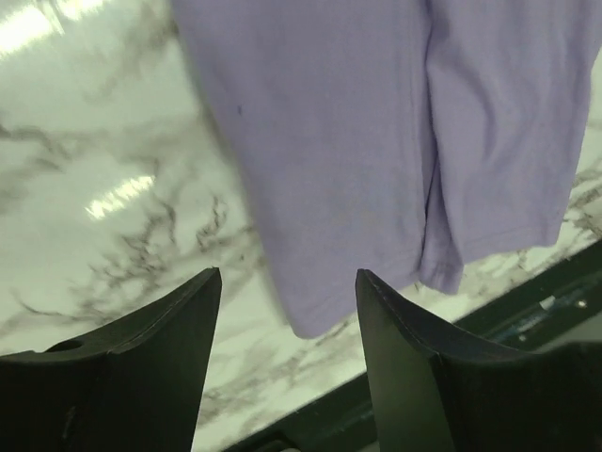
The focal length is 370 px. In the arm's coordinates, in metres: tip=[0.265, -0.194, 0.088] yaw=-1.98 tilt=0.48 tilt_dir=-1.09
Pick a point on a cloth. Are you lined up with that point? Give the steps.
Cloth: pixel (404, 134)
Spot straight below the gripper: (254, 208)
Offset right in the image ≈ 0.090 m
Offset up in the image ≈ 0.034 m
Image right, in the arm's axes = (cos(yaw), sin(yaw)) = (cos(-1.98), sin(-1.98)) = (-0.398, -0.917)
Image up, in the arm's axes = (-sin(yaw), cos(yaw)) = (0.917, -0.398)
Move = offset right × image right + offset up × image up = 0.090 × (-0.398, -0.917) + 0.034 × (0.917, -0.398) = (-0.005, -0.096) m
New position = tip + move = (0.265, -0.194) + (-0.005, -0.096) = (0.260, -0.290) m
Distance to move = √((-0.005)² + (-0.096)²) = 0.096 m
Lined up (within 0.02 m)? 0.096 ≥ 0.02, so no
